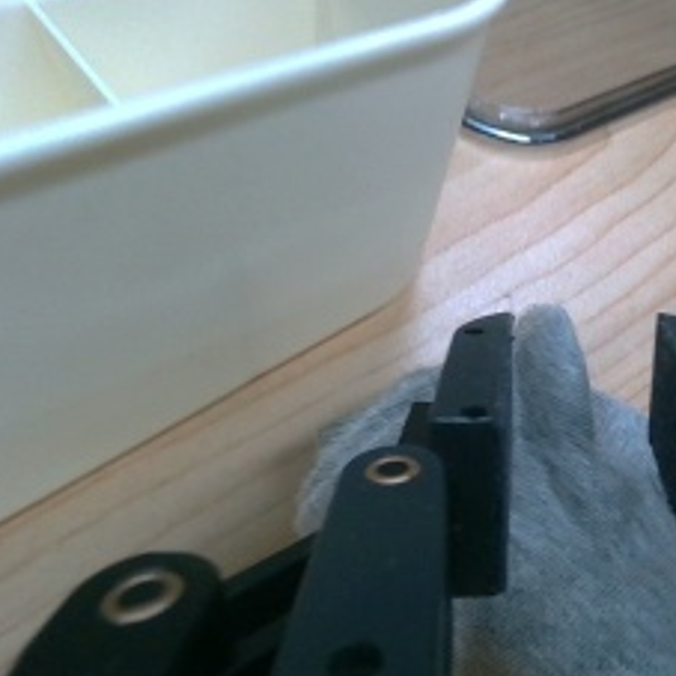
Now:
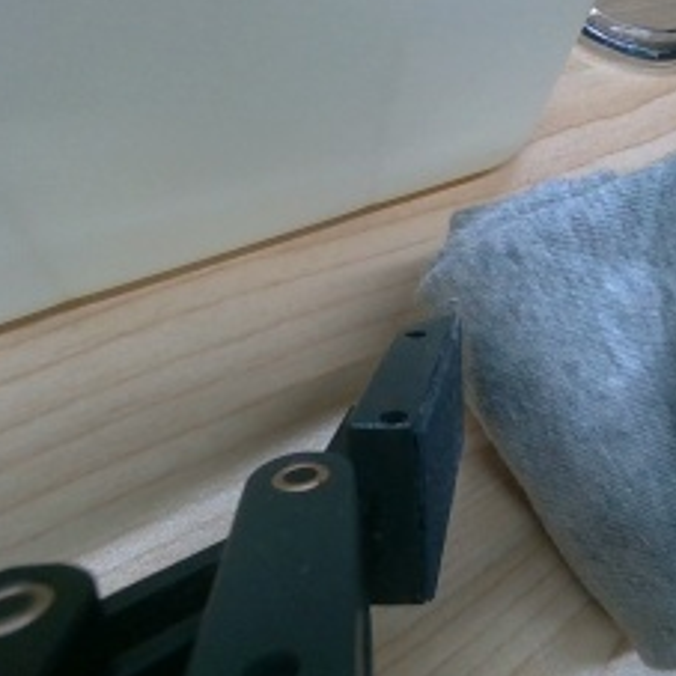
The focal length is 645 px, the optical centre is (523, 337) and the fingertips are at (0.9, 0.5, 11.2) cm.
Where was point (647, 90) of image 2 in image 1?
[543, 177]
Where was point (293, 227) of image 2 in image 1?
[172, 421]
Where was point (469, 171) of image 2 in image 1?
[362, 312]
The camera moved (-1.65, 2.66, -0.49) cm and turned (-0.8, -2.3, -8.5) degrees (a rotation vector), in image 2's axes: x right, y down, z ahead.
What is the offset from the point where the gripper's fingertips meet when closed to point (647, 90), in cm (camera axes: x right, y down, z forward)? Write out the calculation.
Same point in image 1: (543, 177)
Lens distortion: small
Corrected for the turn = (543, 177) rotated by (0.8, 2.3, 8.5) degrees = (593, 174)
Parallax in y = 174 - 90 = 84 px
Pixels from centre = 174 - 337 = -163 px
Depth = (focal length * move down - pixels from centre * move ahead) / parallax = (645 * 2.66 - (-163) * (-0.49)) / 84 = (1715.7 - 79.87) / 84 = 1635.83 / 84 = 19.5 cm
Right of the camera = (x - centre x) * depth / focal length = (647 - 523) * 19.5 / 645 = 3.7 cm
Down from the camera = (y - centre y) * depth / focal length = (90 - 337) * 19.5 / 645 = -7.5 cm
From the fingertips = (right, down, depth) - fingertips = (3.7, -7.5, 19.5) - (0.9, 0.5, 11.2) = (2.8, -8.0, 8.3) cm
Between the fingers? no
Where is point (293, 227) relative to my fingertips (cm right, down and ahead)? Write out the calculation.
Same point in image 1: (172, 421)
Lens distortion: small
Corrected for the turn = (172, 421) rotated by (0.8, 2.3, 8.5) degrees = (198, 361)
Parallax in y = 361 - 227 = 134 px
Pixels from centre = 361 - 337 = 24 px
Depth = (focal length * move down - pixels from centre * move ahead) / parallax = (645 * 2.66 - 24 * (-0.49)) / 134 = (1715.7 - (-11.76)) / 134 = 1727.46 / 134 = 12.9 cm
Right of the camera = (x - centre x) * depth / focal length = (293 - 523) * 12.9 / 645 = -4.6 cm
Down from the camera = (y - centre y) * depth / focal length = (227 - 337) * 12.9 / 645 = -2.2 cm
From the fingertips = (right, down, depth) - fingertips = (-4.6, -2.2, 12.9) - (0.9, 0.5, 11.2) = (-5.5, -2.7, 1.7) cm
Between the fingers? no
